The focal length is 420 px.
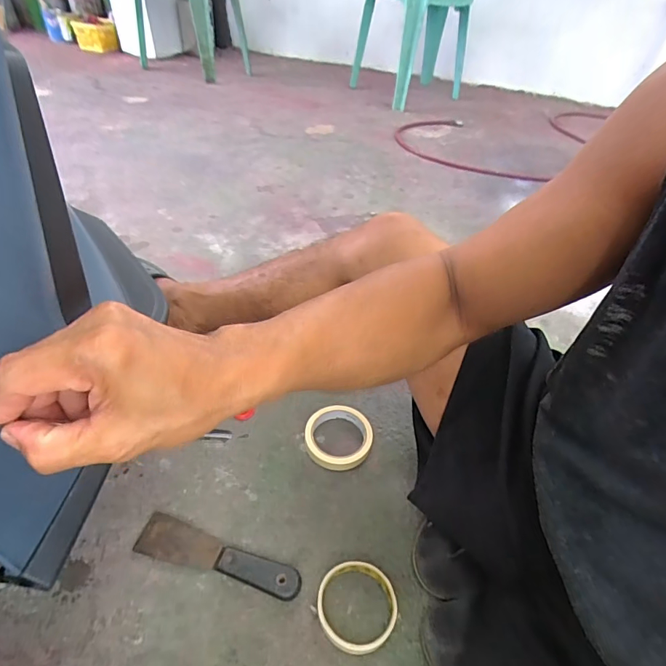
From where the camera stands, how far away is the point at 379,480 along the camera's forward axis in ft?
1.931

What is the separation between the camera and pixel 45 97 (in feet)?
5.067

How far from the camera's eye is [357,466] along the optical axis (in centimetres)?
60.0

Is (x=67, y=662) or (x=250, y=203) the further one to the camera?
(x=250, y=203)

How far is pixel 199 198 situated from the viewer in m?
1.111

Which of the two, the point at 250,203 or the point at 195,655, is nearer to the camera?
the point at 195,655

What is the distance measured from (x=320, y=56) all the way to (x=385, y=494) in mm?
2529

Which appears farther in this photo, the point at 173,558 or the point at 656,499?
the point at 173,558

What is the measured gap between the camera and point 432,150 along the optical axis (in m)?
1.557

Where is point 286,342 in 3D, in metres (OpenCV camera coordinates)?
(-0.031, 0.006, 0.280)

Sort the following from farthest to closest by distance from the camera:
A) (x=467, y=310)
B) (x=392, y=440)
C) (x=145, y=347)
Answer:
(x=392, y=440) > (x=467, y=310) > (x=145, y=347)

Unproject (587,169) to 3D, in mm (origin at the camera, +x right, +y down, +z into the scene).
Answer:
(158, -102, 260)

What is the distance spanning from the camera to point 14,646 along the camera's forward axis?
440mm

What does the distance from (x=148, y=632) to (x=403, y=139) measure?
1.627m

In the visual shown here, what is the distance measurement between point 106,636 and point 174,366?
0.392m

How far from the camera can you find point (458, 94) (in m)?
2.206

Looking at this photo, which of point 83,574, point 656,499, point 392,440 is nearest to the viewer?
point 656,499

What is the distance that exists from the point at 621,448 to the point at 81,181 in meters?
1.266

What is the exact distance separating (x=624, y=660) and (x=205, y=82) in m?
2.290

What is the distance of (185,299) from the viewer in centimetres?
65.9

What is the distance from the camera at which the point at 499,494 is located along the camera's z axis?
44.0cm

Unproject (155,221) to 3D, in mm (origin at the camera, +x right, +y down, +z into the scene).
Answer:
(-435, -274, 1038)

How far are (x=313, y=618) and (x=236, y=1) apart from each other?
203.9cm
